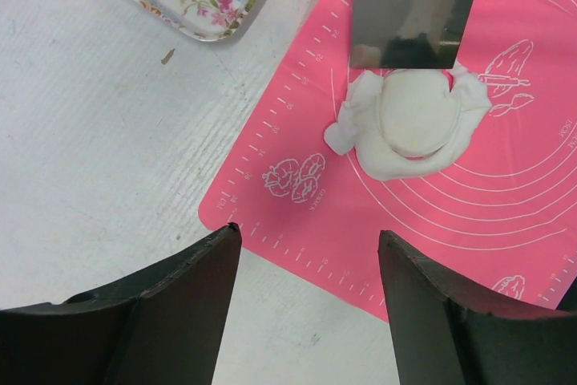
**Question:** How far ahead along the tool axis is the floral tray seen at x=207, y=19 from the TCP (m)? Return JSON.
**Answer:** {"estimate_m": 0.152}

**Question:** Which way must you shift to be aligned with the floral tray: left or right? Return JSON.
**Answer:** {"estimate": "left"}

